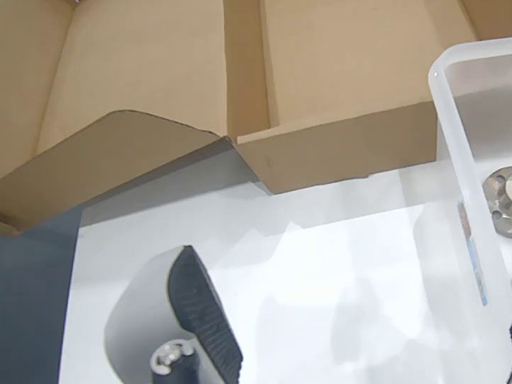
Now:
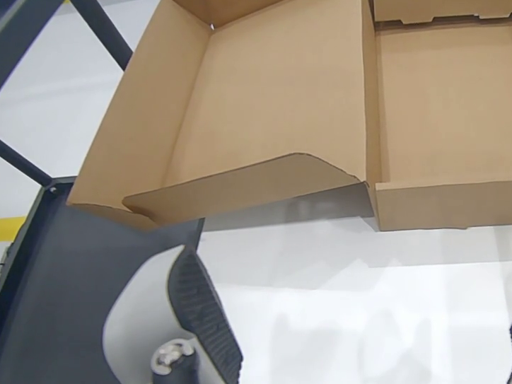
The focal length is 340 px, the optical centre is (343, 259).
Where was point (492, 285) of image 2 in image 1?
[400, 234]
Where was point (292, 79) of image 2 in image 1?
[153, 37]
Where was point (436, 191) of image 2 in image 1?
[312, 136]
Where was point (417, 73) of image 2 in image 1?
[305, 14]
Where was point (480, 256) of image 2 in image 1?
[384, 204]
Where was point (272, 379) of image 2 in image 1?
hidden
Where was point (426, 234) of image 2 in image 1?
[324, 189]
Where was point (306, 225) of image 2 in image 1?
[194, 201]
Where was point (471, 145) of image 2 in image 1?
[367, 83]
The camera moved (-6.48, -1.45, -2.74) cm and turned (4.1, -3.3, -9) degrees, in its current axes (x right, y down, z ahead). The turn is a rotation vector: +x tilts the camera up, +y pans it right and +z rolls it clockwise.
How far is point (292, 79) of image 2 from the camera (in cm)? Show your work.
In image 1: (153, 37)
Lens distortion: too large to triangulate
Depth by eye ≈ 32.3 cm
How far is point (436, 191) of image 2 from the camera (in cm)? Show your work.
In image 1: (312, 136)
Lens distortion: small
Without the rotation = (312, 136) rotated by (-4.1, 3.3, 9) degrees = (349, 161)
Disparity in x = 349 - 436 = -87 px
Pixels from centre = 349 - 343 = 6 px
Depth = (focal length × move right - pixels from centre × move ahead) / disparity = (340 × (-6.48) - 6 × (-2.74)) / (-87) = (-2203.2 - (-16.44)) / (-87) = -2186.76 / (-87) = 25.1 cm
